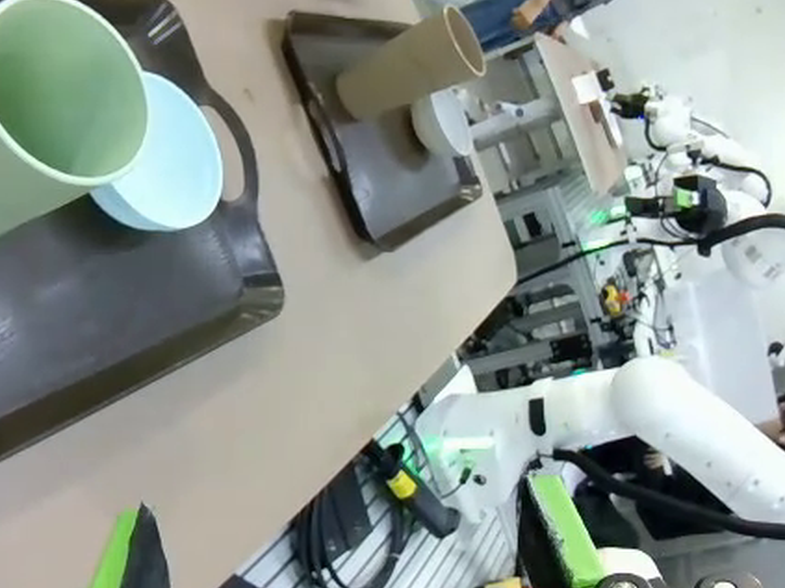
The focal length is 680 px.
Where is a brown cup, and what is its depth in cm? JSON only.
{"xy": [437, 56], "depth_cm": 68.1}
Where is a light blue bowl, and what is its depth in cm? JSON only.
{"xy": [169, 191], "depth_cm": 43.4}
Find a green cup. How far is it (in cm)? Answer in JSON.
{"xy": [32, 121], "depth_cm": 32.1}
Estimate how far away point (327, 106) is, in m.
0.74
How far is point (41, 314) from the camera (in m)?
0.40
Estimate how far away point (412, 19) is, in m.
1.07
